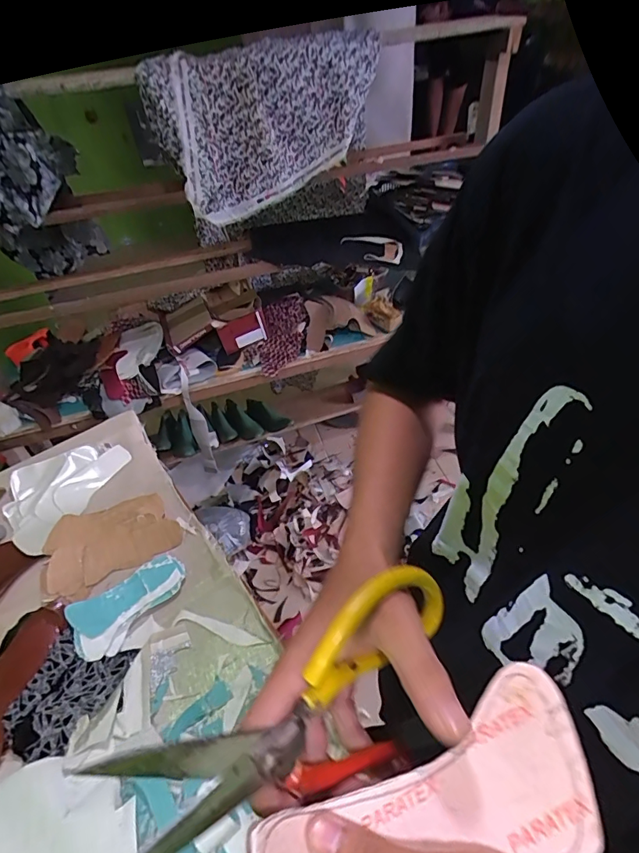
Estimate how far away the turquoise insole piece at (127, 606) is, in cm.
71.2
